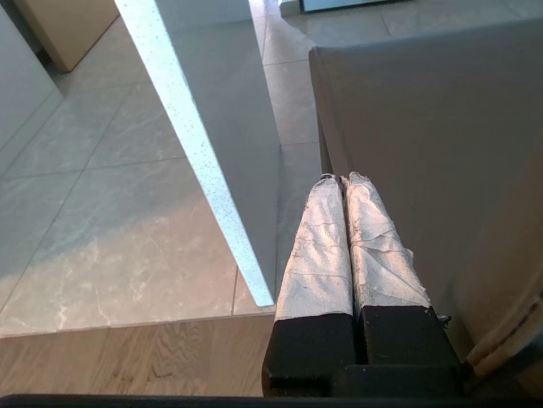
Which is nearer in depth, the point at (190, 106) or the point at (67, 329)?
=> point at (190, 106)
Give the depth of the point at (257, 51) relative to the camera. [meters] Leave out the unit.
=> 0.999
Depth reading at the point at (84, 273) (meters)? Leave out the unit.
=> 1.037
Does the point at (379, 246) or the point at (155, 235) sit farther from the camera?
=> point at (155, 235)
Measure the straight-line distance from the point at (84, 273) to the point at (190, 106). [meters] Leave out the unit.
=> 0.757
The point at (56, 387) is how far from the camera (meters)? Leave out the unit.
=> 0.835
